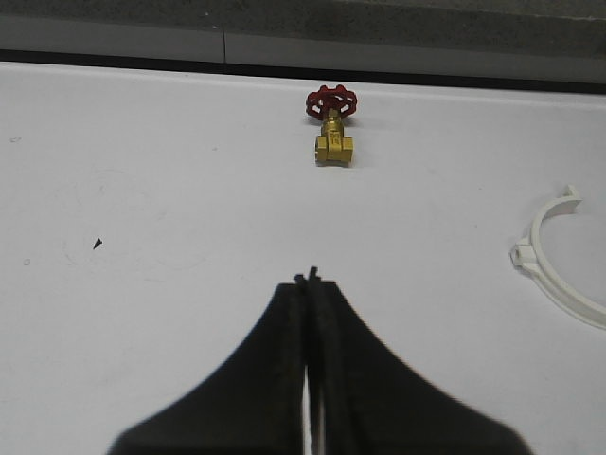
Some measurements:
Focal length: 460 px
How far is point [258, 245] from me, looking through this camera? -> 38.9 cm
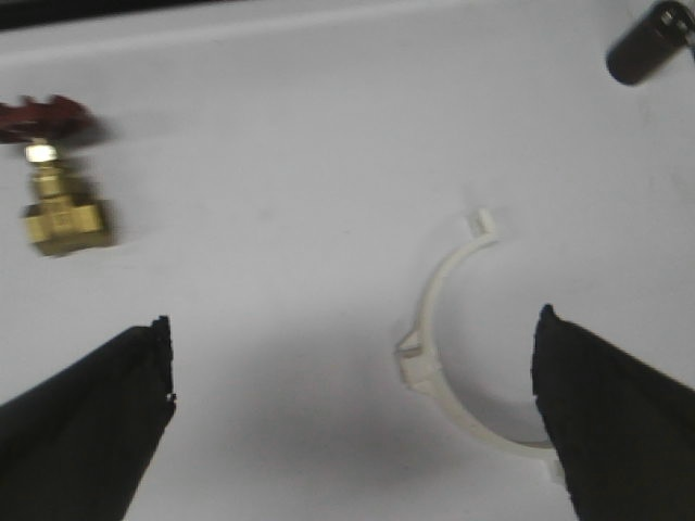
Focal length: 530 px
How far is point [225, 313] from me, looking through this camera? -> 28.7 cm
